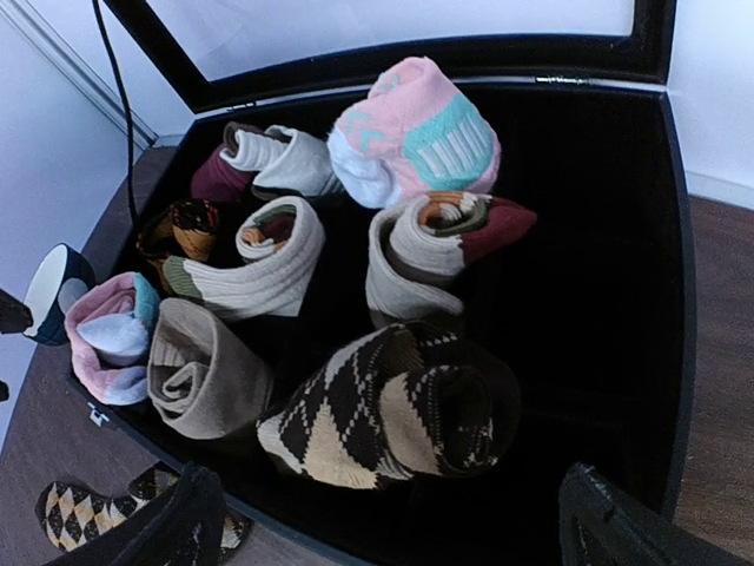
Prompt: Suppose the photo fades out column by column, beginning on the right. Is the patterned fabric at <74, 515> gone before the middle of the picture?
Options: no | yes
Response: no

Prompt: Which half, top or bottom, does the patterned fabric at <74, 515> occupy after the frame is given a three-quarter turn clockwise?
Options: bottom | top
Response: bottom

